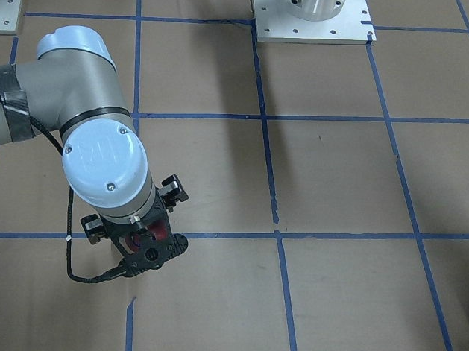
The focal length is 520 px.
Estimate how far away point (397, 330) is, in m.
0.80
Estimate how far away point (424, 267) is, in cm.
84.3
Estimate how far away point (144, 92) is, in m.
1.00
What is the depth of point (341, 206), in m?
0.90
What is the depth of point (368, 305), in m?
0.81
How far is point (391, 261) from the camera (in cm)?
85.4
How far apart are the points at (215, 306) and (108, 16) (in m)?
0.64
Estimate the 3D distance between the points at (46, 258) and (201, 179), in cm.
29.1
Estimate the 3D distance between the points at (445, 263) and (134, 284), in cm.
51.2
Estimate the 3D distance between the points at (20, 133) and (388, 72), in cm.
79.7
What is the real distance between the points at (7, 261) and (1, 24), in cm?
49.7
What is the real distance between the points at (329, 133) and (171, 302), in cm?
43.7
